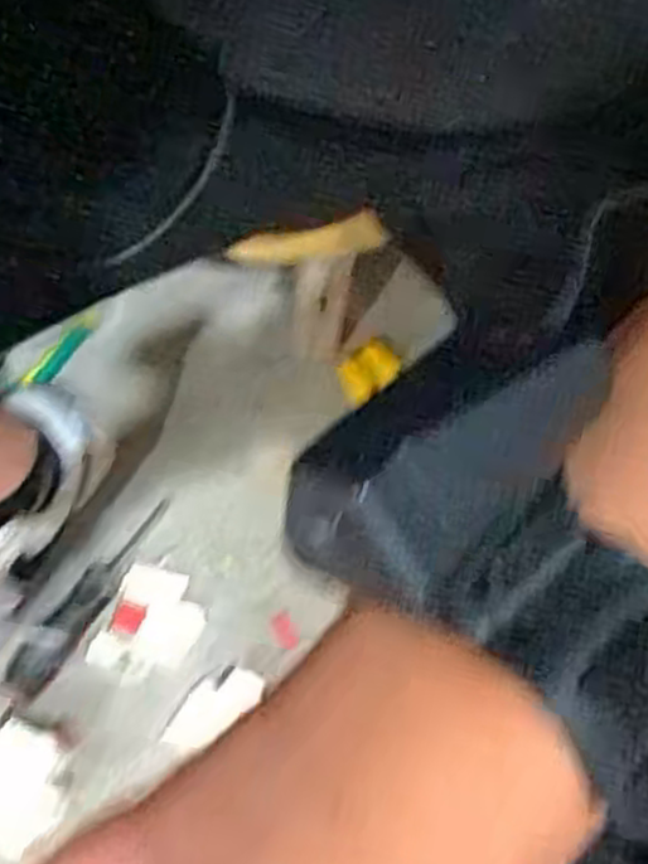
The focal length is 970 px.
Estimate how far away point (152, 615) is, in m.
0.727
